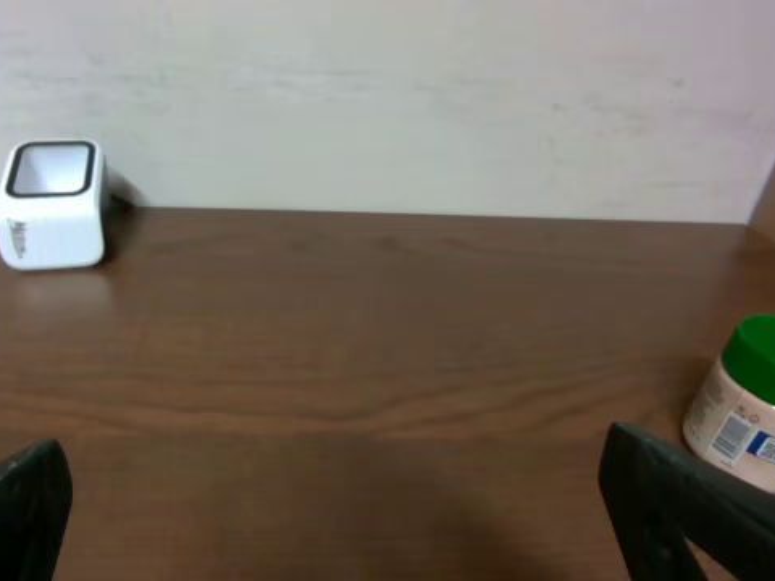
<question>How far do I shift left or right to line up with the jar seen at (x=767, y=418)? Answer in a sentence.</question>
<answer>The left/right displacement of the jar seen at (x=767, y=418) relative to the tool tip is 22.8 cm to the right.</answer>
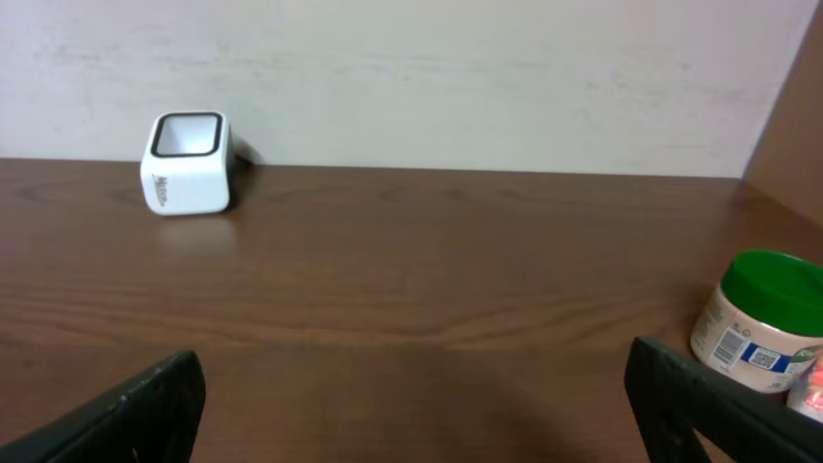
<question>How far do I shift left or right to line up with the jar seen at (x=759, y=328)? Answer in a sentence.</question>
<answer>The left/right displacement of the jar seen at (x=759, y=328) relative to the tool tip is 22.7 cm to the right.</answer>
